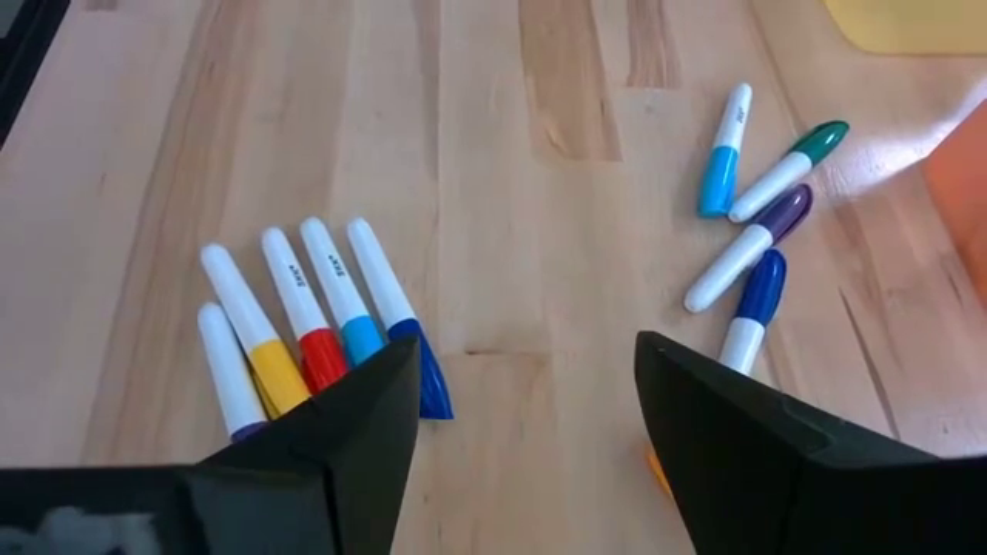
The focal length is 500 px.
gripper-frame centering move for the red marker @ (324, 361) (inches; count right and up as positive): -2.7, -1.4
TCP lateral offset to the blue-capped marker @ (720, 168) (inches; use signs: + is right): 3.7
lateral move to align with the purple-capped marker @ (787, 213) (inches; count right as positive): 4.8
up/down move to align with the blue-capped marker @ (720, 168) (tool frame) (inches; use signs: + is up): 0.8
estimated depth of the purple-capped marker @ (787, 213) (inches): 8.7
